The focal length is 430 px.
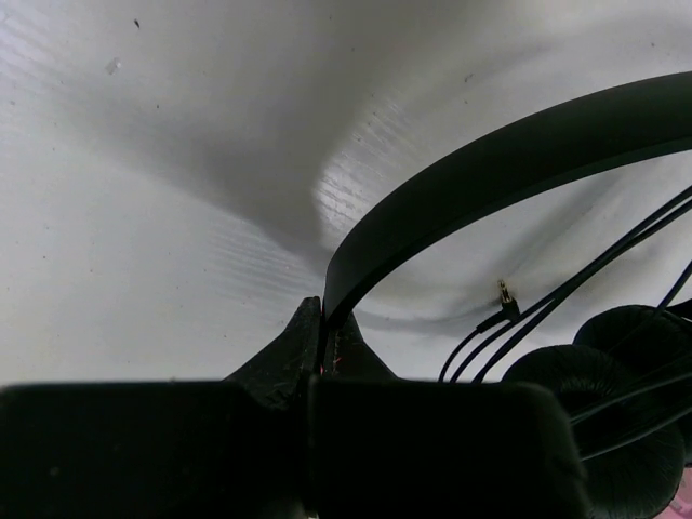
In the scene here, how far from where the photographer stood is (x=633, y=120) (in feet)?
0.290

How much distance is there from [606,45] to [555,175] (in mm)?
64

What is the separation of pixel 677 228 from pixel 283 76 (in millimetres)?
202

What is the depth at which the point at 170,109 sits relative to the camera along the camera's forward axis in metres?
0.106

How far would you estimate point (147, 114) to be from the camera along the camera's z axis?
10.5 cm

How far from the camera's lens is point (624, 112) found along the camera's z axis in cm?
9.1

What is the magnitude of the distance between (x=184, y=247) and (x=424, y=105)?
88 millimetres

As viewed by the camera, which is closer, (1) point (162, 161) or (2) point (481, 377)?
(1) point (162, 161)

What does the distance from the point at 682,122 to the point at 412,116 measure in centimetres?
6.4

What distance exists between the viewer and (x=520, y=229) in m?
0.175

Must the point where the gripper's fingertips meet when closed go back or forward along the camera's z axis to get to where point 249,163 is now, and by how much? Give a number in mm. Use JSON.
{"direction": "back", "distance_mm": 27}

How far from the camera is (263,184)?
129 mm

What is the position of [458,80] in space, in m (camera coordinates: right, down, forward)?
(0.032, -0.051, 0.118)

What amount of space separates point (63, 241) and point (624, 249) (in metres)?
0.225

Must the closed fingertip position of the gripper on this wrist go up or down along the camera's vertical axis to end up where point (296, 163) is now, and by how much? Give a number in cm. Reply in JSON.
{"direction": "up", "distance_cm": 4.6}

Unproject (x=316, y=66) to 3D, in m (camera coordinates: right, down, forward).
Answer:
(-0.007, -0.049, 0.106)

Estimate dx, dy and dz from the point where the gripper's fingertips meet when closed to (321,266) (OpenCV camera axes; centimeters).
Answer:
(-0.3, -1.5, 1.4)

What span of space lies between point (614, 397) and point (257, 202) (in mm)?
156

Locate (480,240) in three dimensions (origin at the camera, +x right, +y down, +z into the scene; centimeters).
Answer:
(5.5, -0.9, 17.4)

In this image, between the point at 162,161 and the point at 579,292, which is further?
the point at 579,292

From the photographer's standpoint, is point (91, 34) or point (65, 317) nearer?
point (91, 34)

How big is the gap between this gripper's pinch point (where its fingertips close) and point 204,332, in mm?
61

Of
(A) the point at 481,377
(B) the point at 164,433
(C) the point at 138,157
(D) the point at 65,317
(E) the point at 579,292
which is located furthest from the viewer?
(A) the point at 481,377

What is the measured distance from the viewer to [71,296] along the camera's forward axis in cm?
14.5

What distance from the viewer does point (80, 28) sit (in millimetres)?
89

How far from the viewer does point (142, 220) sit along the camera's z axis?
0.421 feet

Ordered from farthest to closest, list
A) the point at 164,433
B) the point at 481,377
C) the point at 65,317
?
the point at 481,377 → the point at 65,317 → the point at 164,433
